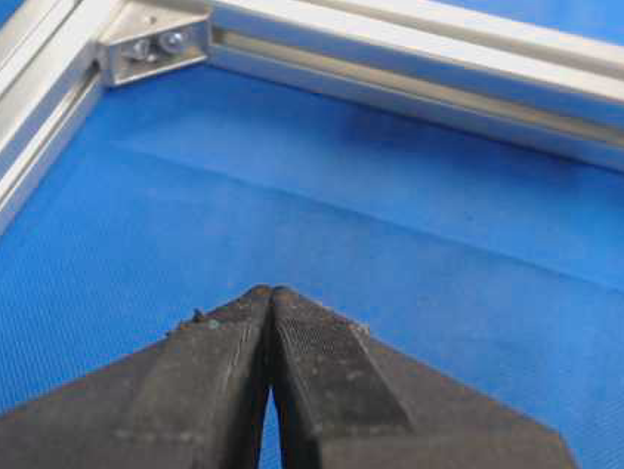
Can you tell if the point at [250, 243] is closer to the camera than the point at [457, 446]? Yes or no?
=> No.
Which of the point at [19, 460] and the silver corner bracket seen at [154, 43] is at the front, depth-wise?
=> point at [19, 460]
Which sits in front relative to the camera, the point at [510, 102] or the point at [447, 423]?
=> point at [447, 423]
depth from camera for the point at [445, 201]
Measure in cm. Roughly is fine. Digits only.
=> 30
Compute the depth of the point at [31, 376] in camera coordinates. Measure in cm. Roughly is fine. Digits only.
=> 25
